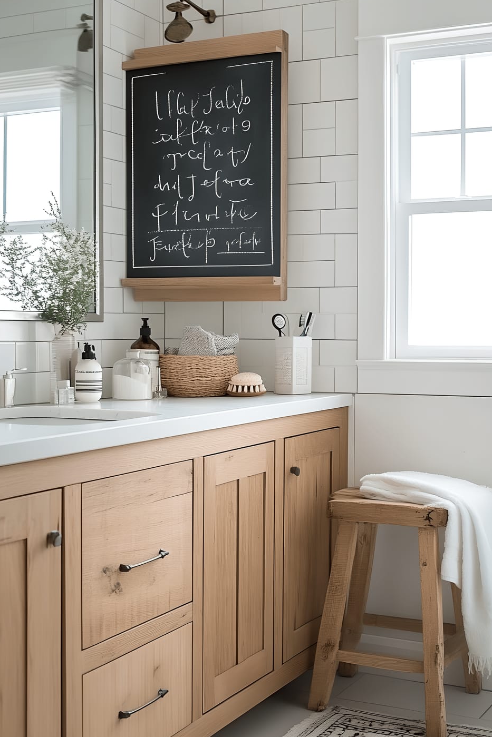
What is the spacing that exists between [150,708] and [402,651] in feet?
4.46

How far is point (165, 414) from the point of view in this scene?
84.5 inches

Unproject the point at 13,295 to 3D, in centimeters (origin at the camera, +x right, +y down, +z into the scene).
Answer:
(-70, -22, 256)

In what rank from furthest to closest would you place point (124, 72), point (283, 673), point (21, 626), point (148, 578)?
point (124, 72) → point (283, 673) → point (148, 578) → point (21, 626)

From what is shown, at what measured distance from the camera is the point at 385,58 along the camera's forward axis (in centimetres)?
302

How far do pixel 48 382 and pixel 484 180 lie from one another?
167 cm

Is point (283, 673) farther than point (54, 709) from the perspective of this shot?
Yes

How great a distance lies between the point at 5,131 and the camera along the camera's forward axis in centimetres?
256

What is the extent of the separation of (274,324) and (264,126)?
72 cm

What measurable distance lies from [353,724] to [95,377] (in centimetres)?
133

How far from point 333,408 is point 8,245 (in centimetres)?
122

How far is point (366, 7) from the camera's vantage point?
9.95 ft

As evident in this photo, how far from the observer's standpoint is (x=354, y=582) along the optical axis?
2.95m

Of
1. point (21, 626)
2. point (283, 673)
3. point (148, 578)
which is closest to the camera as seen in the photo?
point (21, 626)

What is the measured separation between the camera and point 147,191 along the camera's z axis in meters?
3.21

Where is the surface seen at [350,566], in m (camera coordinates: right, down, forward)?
(0.34, 0.64, 2.72)

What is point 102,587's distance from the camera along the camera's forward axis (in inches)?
72.1

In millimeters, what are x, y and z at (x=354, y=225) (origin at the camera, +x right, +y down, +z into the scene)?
(394, -523, 3088)

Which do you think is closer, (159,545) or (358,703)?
(159,545)

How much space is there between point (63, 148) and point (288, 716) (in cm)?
198

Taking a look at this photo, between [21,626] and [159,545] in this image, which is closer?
[21,626]

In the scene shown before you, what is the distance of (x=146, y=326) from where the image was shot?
3017mm

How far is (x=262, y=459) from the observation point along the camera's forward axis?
2514 millimetres
